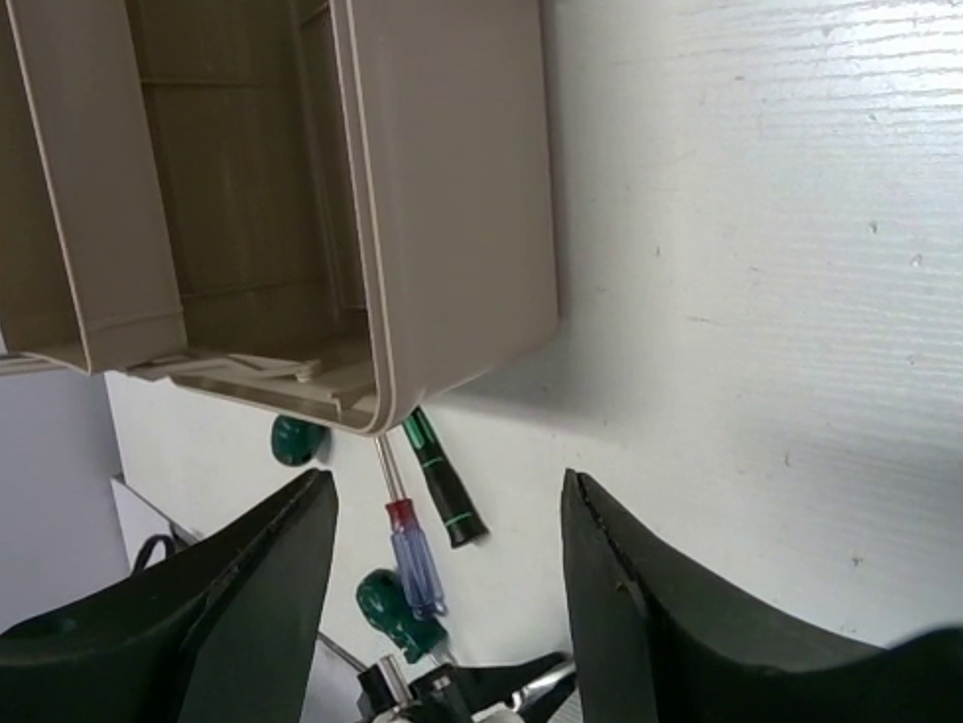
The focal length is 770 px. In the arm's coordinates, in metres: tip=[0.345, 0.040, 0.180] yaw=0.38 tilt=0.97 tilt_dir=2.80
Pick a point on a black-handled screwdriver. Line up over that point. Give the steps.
Black-handled screwdriver: pixel (461, 517)
Going straight down, the gripper lands at: (835, 349)
Offset right in the picture ≈ -0.183 m
Offset up in the picture ≈ -0.127 m
Picture right, in the arm's axes = (cos(yaw), sin(yaw)) = (cos(0.38), sin(0.38)) = (0.929, 0.371)
Picture up, in the arm's axes = (-sin(yaw), cos(yaw)) = (-0.371, 0.929)
Move = offset right × picture right + offset up × picture up = -0.183 × (0.929, 0.371) + (-0.127) × (-0.371, 0.929) = (-0.123, -0.186) m
New position = tip + move = (0.345, 0.040) + (-0.123, -0.186) = (0.222, -0.146) m
Length of the move = √((-0.123)² + (-0.186)²) = 0.223 m
Lined up already (within 0.02 m)? 0.223 ≥ 0.02, so no
